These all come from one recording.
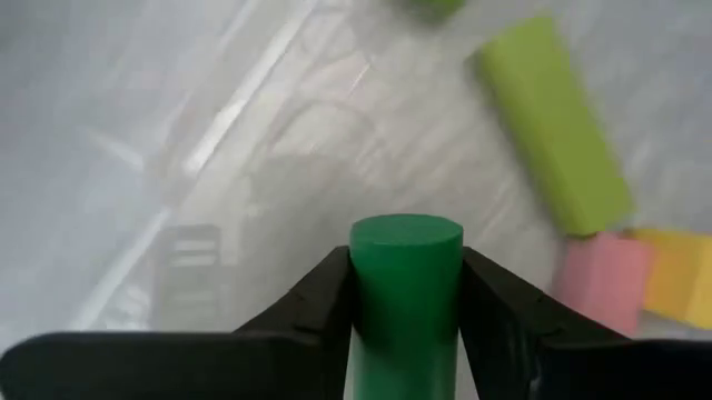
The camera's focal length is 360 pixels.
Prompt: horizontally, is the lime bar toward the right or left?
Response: right

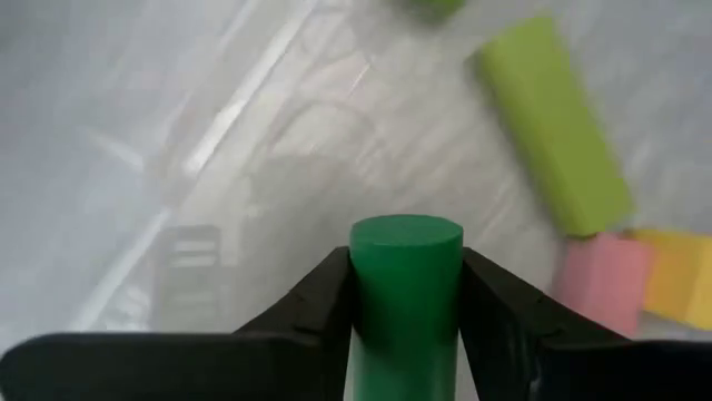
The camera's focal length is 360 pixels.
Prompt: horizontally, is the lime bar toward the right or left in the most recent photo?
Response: right

